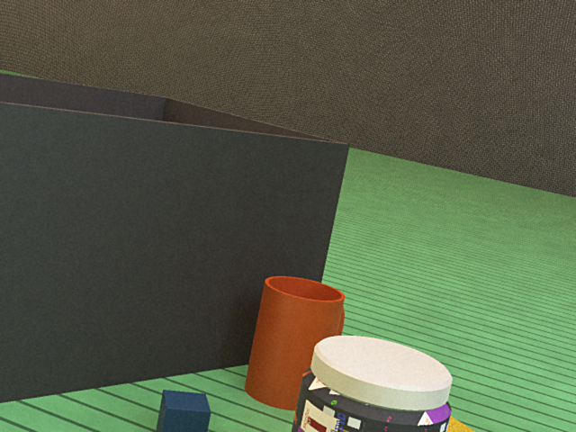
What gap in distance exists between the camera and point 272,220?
2.527 ft

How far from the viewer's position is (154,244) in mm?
680

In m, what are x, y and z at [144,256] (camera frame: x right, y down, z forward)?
(-0.116, 0.033, 0.676)

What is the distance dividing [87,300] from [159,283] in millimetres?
68

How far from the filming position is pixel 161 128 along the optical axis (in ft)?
2.152

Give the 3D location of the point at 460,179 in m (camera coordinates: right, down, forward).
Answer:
(0.692, -0.146, 3.361)

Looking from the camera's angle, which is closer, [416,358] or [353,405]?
[353,405]

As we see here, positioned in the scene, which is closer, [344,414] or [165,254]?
[344,414]

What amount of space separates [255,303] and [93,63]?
3.882m

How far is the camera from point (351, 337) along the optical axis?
0.520m

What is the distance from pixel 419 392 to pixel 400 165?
10.085 ft

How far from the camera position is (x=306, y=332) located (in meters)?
0.697

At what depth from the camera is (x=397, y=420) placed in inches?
17.72

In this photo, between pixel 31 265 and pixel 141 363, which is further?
pixel 141 363

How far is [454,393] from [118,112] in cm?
48.9

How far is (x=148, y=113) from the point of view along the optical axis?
100.1 centimetres

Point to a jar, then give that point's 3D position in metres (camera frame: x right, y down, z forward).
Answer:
(372, 389), at (0.045, 0.093, 0.450)

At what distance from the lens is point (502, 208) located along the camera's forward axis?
102.60 inches
